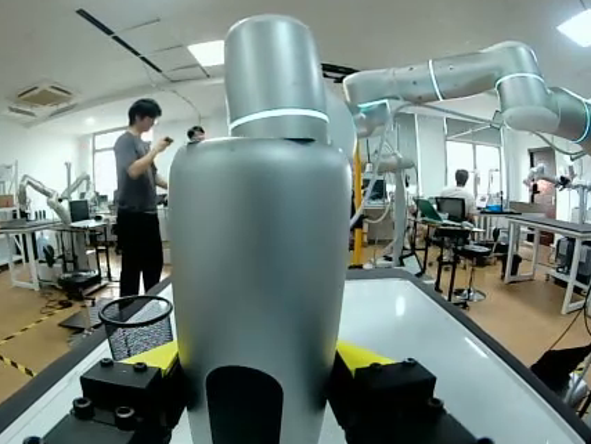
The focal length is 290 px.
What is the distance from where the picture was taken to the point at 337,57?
3267 mm

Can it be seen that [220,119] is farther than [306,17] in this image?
Yes

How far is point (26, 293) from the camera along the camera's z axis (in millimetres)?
2155

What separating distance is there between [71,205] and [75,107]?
8.338 ft

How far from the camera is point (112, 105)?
12.478ft

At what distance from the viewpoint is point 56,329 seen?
160.5cm

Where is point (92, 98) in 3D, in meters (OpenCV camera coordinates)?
(-3.103, -2.012, 3.474)

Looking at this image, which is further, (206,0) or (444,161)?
(444,161)

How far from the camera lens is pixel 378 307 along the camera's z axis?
20.98 inches

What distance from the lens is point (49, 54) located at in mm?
1862

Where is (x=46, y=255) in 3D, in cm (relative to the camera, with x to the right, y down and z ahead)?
(-159.1, 19.5, 137.0)

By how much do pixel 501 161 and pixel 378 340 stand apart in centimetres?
657.9

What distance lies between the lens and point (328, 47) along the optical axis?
2.991 metres

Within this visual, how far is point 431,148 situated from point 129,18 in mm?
5409

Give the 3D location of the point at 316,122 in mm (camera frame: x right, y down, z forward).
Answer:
(20, -90, 253)

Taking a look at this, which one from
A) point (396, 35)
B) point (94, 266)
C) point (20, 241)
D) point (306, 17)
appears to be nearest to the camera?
point (306, 17)

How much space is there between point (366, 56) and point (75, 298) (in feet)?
14.221

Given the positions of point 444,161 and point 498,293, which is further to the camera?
point 444,161

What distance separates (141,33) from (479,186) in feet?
20.298

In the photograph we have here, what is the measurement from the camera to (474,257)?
8.033 ft

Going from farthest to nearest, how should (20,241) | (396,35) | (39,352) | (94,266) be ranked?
(20,241), (94,266), (396,35), (39,352)

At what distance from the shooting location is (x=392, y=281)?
0.696 m

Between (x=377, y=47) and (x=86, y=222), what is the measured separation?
368.7cm
